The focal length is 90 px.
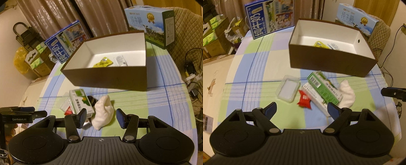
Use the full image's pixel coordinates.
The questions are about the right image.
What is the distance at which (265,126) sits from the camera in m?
0.064

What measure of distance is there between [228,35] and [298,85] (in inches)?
40.92

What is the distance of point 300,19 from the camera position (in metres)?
0.409

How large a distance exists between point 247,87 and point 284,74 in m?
0.156

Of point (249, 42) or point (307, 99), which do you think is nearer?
point (307, 99)

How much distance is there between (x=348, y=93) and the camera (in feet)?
0.896

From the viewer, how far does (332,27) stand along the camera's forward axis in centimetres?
42.2

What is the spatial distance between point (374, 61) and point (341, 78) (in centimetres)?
15.6

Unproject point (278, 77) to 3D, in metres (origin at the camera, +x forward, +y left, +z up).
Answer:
(0.351, 0.090, 0.012)

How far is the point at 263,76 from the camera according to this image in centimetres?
35.1

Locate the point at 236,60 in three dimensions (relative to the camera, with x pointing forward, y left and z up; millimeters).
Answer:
(388, 331, 100)

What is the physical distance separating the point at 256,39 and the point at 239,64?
0.637ft

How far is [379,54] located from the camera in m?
0.738

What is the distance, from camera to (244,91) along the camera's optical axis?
311 mm

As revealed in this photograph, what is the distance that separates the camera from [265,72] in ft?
1.178

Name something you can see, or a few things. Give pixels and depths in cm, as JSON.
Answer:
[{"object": "red packet", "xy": [304, 99], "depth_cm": 28.4}]

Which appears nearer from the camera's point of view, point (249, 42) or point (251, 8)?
point (251, 8)

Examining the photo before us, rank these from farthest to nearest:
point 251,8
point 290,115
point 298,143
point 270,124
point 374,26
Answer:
point 374,26 → point 251,8 → point 290,115 → point 270,124 → point 298,143
